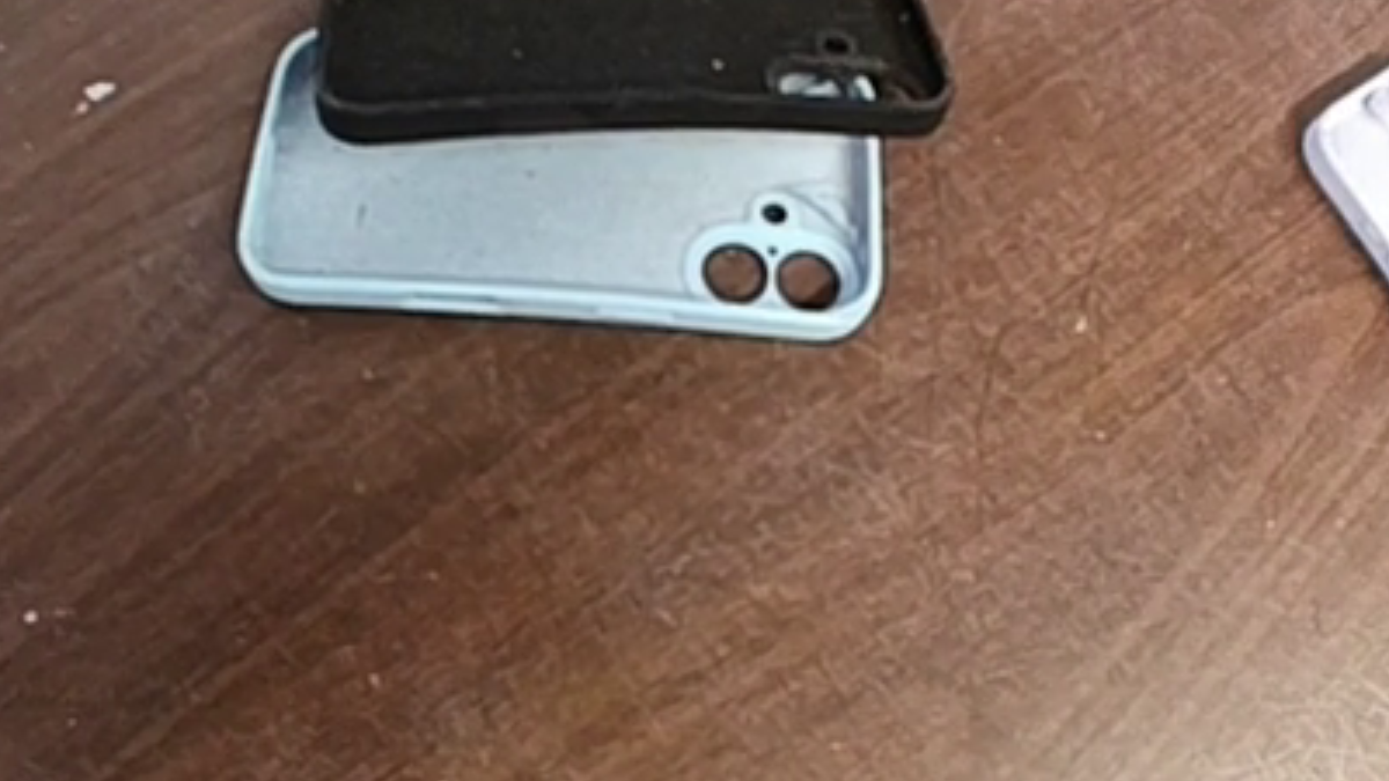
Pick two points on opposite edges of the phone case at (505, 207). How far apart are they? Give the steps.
True span ≈ 15.5 cm
Opposite edges: (254, 160), (879, 277)
Span in pixels = sqrt((879 - 254)^2 + (277 - 160)^2) = 636 px
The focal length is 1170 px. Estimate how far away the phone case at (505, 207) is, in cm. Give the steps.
Depth = focal length * true span / span in pixels = 1170 * 15.5 / 636 = 28.5 cm
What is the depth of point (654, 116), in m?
0.26
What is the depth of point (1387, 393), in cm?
27.0
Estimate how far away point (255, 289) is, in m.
0.28
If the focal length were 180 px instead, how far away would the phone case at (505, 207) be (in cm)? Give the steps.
Depth = focal length * true span / span in pixels = 180 * 15.5 / 636 = 4.4 cm
